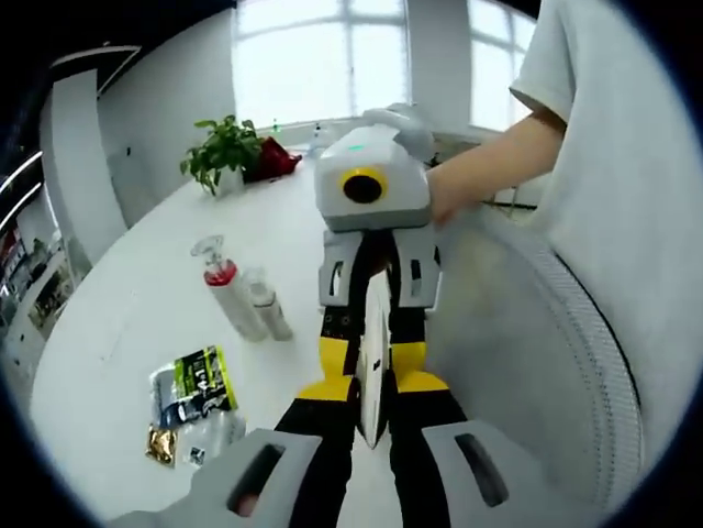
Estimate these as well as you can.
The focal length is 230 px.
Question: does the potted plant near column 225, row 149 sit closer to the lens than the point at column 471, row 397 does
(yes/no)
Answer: No

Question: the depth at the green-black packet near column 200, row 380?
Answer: 252 millimetres

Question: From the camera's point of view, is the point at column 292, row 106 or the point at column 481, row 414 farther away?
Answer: The point at column 292, row 106

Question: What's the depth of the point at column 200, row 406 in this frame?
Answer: 220 millimetres

